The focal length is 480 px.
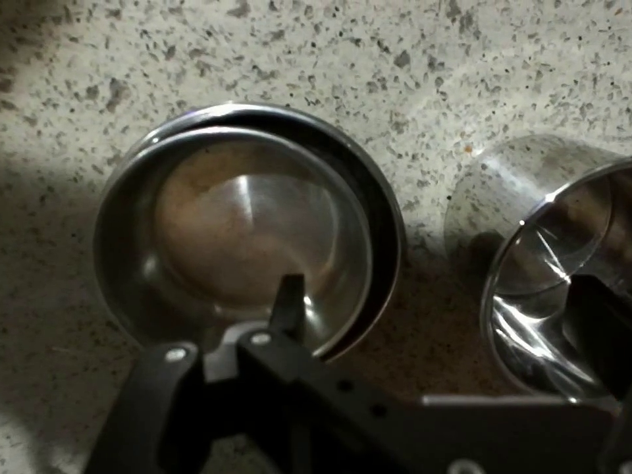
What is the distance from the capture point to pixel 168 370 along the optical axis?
4.06 inches

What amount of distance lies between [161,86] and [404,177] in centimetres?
11.4

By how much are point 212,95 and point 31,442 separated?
22.1 cm

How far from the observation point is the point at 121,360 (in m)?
0.261

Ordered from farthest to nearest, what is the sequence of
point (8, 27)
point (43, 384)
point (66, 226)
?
point (43, 384) > point (66, 226) > point (8, 27)

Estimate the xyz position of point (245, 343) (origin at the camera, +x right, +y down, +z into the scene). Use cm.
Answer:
(-1.6, 2.5, 11.3)

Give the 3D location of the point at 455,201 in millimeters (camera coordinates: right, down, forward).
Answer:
(67, -17, 229)

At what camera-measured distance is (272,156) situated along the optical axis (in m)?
0.217

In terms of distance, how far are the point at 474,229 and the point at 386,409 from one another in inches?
5.02

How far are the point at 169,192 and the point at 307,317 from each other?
3.36 inches

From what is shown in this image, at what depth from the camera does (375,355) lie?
26.4cm

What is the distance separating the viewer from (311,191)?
0.224m

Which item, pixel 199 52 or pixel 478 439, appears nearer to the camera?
pixel 478 439

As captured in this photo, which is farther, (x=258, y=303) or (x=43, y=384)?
(x=43, y=384)

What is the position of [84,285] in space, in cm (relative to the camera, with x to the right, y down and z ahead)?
(-11.3, 2.4, 24.4)

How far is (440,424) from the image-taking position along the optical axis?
79 millimetres

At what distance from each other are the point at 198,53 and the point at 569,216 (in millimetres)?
188

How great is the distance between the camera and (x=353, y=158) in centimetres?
19.5

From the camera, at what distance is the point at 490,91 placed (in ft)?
0.700

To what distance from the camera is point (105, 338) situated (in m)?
0.255

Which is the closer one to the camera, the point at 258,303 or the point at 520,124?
the point at 520,124

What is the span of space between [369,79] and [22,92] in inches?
5.75

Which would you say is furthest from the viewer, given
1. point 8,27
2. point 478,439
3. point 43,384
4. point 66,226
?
point 43,384
